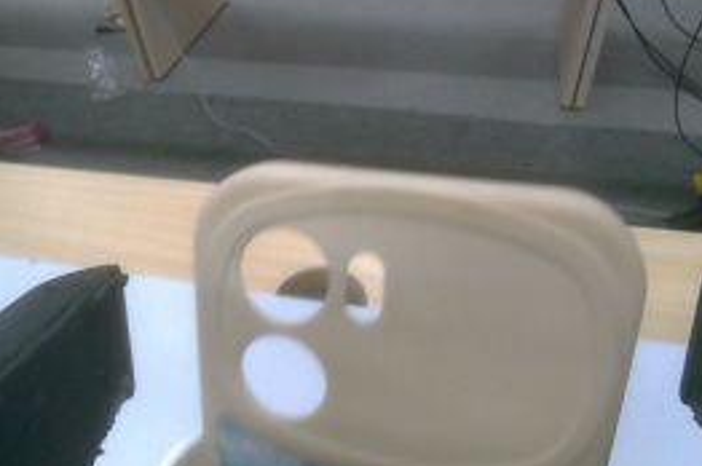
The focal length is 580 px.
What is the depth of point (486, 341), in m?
0.106
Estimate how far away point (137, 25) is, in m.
1.585
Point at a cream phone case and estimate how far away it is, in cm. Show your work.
Pixel: (419, 368)
Edges: (199, 363), (620, 403)
Apparent size = √((620 - 199)² + (403 - 363)²) = 423 px
Real size ≈ 8.1 cm
Depth = focal length × real size / apparent size = 580 × 8.1 / 423 = 11.1 cm
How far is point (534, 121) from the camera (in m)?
1.513
